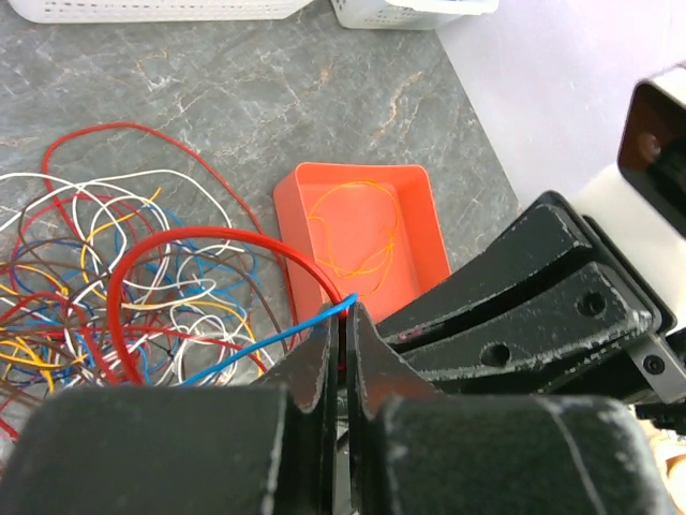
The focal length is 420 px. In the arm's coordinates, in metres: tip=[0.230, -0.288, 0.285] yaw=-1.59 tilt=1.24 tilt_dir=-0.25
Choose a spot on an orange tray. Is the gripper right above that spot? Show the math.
Orange tray: pixel (362, 220)
Spot straight below the gripper: (178, 354)
Offset right in the image: about 0.197 m
Offset up in the image: about 0.165 m
Image right, in the arm's axes = (cos(yaw), sin(yaw)) = (cos(-1.59), sin(-1.59)) = (-0.019, -1.000)
Image up, in the arm's axes = (-sin(yaw), cos(yaw)) = (1.000, -0.019)
Move = offset right * image right + offset up * image up = 0.197 * (-0.019, -1.000) + 0.165 * (1.000, -0.019) = (0.161, -0.200) m
New position = tip + move = (0.230, -0.288) + (0.161, -0.200) = (0.391, -0.488) m
Length of the move = sqrt(0.161^2 + (-0.200)^2) = 0.257 m
Lined up (within 0.02 m)? 0.257 >= 0.02, so no
